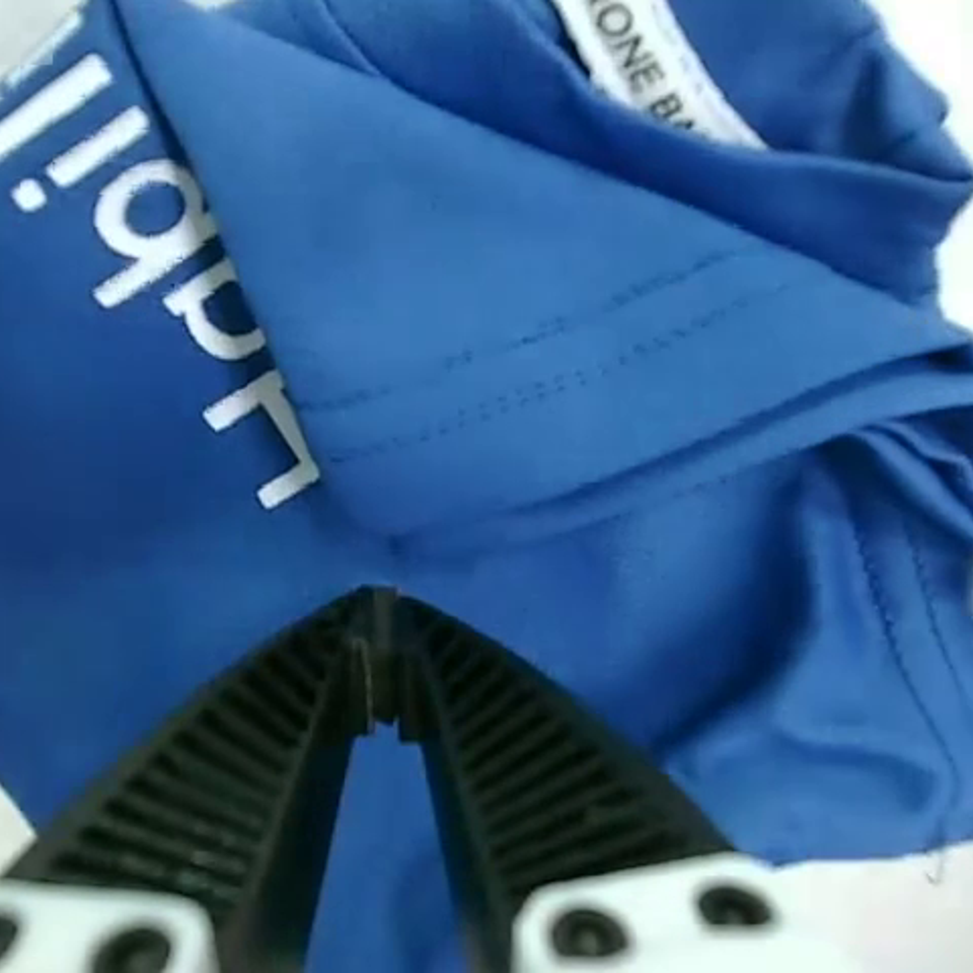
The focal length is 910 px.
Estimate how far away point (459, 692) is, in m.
0.104
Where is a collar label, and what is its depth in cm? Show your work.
Position in the image: (655, 73)
Edge pixels: (619, 101), (693, 51)
Span in the image = √((693 − 619)² + (101 − 51)²) = 89 px
Actual span ≈ 1.0 cm
Depth = focal length × actual span ÷ span in the image = 910 × 1.0 ÷ 89 = 10.2 cm
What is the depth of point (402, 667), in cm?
11.3
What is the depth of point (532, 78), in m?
0.110
